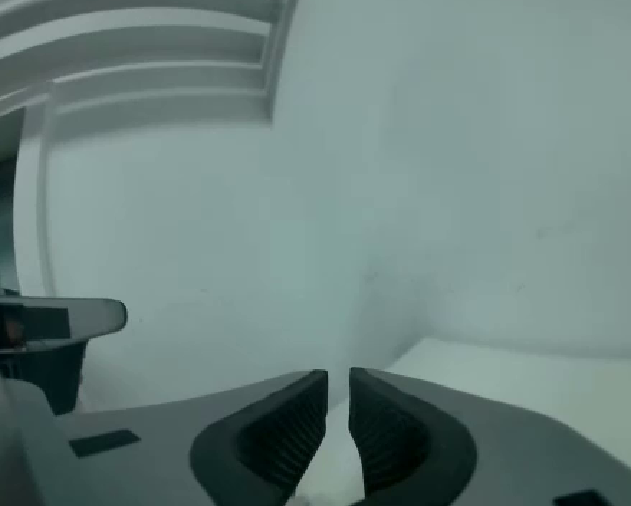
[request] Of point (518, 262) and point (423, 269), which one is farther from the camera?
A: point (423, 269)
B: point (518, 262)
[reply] A
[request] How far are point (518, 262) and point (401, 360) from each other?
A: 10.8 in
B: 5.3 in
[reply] A
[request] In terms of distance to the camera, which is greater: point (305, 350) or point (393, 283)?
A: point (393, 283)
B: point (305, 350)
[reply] B
